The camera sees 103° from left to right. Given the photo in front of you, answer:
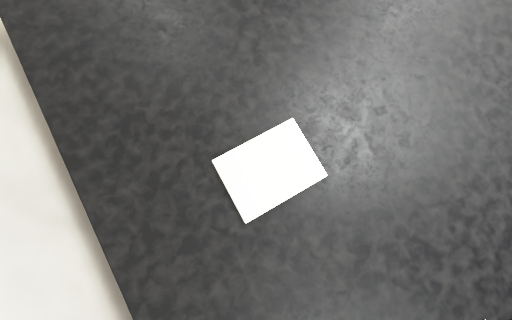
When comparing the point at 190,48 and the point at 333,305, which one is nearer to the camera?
the point at 333,305

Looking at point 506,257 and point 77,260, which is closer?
point 77,260

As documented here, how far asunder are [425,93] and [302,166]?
60.7 cm

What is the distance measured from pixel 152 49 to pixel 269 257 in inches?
34.78

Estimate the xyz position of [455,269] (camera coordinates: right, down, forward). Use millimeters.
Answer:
(705, 387, 723)

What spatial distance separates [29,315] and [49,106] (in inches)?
25.31

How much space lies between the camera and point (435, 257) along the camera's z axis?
2.382 feet

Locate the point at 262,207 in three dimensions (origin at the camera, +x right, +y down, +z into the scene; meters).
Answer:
(0.022, 0.162, 0.701)

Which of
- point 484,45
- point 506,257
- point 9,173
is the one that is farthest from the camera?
point 484,45

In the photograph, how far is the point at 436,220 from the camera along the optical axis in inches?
29.46

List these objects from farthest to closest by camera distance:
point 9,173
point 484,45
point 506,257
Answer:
1. point 484,45
2. point 506,257
3. point 9,173

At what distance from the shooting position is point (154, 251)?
674 millimetres

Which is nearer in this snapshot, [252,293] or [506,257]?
[252,293]

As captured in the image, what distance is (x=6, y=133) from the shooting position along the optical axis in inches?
26.91

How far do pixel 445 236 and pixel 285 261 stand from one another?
591 mm

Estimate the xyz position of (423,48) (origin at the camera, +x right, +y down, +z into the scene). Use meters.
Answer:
(0.709, -0.472, 0.866)

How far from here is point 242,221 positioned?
0.706m

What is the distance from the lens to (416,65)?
0.851 m

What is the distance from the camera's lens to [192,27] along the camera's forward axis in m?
0.817

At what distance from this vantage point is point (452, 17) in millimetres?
902

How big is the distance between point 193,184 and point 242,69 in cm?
47.7

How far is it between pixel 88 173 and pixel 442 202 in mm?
1273

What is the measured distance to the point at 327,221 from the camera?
72.4 cm
